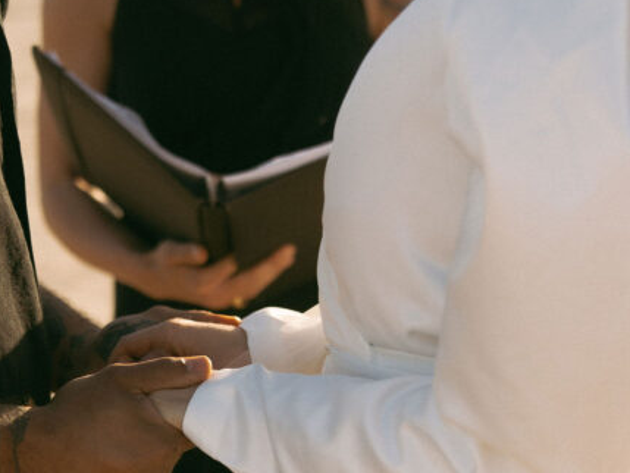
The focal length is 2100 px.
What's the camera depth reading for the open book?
2.41 meters

